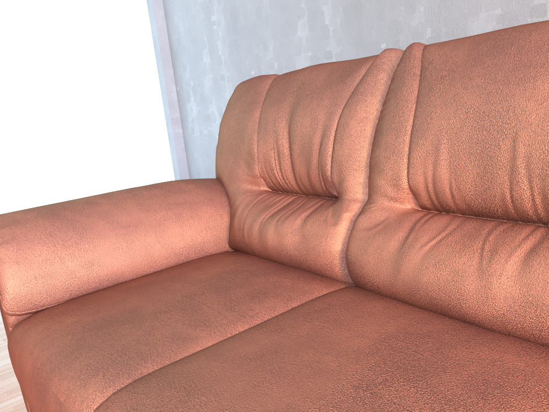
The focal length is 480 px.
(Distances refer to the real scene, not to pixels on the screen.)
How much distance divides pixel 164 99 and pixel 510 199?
3445 millimetres

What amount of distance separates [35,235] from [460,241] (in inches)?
39.9

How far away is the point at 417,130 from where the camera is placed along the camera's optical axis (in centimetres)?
97

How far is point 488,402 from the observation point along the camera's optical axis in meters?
0.62

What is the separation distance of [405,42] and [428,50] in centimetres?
118

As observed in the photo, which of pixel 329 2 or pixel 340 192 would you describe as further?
pixel 329 2

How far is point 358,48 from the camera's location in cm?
234

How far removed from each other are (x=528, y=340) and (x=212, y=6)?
9.99 feet

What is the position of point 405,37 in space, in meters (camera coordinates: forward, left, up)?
(2.12, -0.58, 0.75)

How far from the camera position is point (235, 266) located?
1.27m

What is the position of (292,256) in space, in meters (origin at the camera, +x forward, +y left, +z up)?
(1.18, -0.05, -0.13)

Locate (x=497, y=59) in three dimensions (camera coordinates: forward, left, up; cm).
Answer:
(88, -41, 27)

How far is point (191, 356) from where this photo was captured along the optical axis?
84 cm

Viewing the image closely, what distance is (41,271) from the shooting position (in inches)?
46.7

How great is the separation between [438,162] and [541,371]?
0.41 m

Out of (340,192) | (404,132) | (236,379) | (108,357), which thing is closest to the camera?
(236,379)

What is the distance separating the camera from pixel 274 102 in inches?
54.7

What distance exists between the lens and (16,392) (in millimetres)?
1633

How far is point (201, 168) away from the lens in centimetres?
385

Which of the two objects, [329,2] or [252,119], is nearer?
[252,119]

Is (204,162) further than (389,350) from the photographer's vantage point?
Yes

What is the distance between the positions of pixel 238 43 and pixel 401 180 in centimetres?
238

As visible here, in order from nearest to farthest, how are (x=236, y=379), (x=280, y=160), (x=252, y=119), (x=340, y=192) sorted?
(x=236, y=379), (x=340, y=192), (x=280, y=160), (x=252, y=119)
